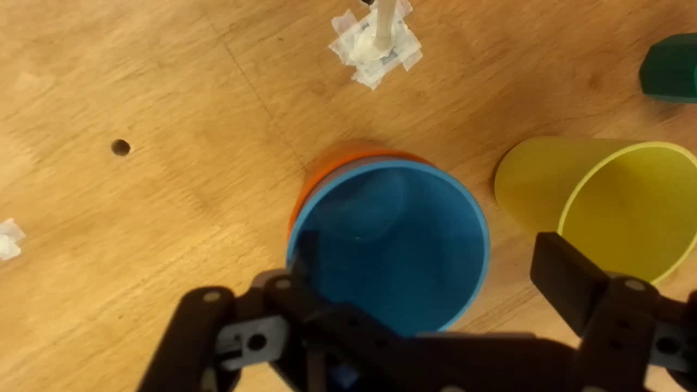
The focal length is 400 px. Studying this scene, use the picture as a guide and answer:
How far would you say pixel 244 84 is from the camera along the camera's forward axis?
0.225 metres

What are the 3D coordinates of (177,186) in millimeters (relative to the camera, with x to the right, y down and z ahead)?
(-102, -7, 238)

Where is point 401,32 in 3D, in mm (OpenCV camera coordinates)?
(30, -94, 227)

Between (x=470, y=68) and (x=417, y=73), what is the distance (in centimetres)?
3.3

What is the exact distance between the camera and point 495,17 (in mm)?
233

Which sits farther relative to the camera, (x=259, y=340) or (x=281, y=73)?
(x=281, y=73)

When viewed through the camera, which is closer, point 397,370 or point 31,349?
point 397,370

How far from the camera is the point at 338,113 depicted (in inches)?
9.35

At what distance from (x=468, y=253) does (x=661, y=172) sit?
11.9cm

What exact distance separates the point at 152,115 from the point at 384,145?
0.443 ft

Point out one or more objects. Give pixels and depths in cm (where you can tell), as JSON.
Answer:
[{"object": "blue cup", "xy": [392, 255], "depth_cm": 21.8}, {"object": "yellow cup", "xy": [627, 212], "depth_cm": 23.1}, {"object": "orange cup", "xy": [326, 164]}]

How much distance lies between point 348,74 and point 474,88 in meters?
0.078

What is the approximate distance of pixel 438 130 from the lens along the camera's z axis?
24.9 cm

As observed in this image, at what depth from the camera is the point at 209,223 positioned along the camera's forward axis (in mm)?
248

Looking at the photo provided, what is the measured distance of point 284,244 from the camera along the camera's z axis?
25.9 cm

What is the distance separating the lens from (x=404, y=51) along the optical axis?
231 mm

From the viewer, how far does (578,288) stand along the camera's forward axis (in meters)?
0.130

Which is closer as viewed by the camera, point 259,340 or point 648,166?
point 259,340
